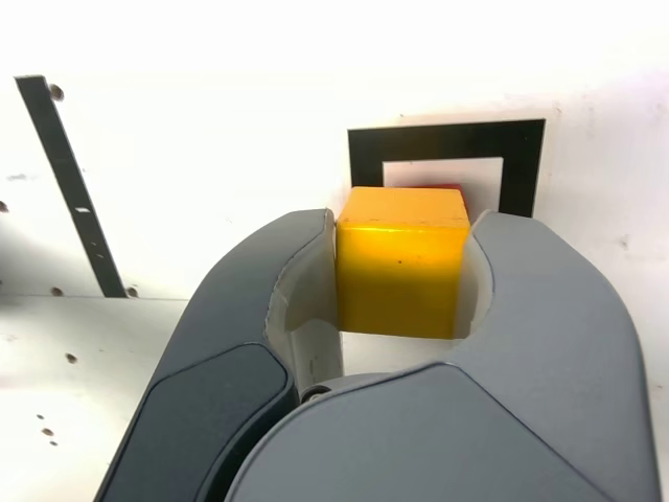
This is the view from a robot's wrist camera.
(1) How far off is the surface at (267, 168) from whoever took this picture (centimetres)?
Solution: It's roughly 23.3cm from the lens.
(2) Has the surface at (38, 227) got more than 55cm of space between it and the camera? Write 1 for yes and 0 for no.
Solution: 0
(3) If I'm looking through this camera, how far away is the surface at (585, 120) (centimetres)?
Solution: It's about 19.5cm away.
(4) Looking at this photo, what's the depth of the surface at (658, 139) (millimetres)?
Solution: That's 193mm.
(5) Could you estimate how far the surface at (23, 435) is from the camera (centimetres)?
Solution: Depth: 40.1cm.
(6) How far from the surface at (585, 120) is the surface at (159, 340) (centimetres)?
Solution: I'd say 30.7cm.
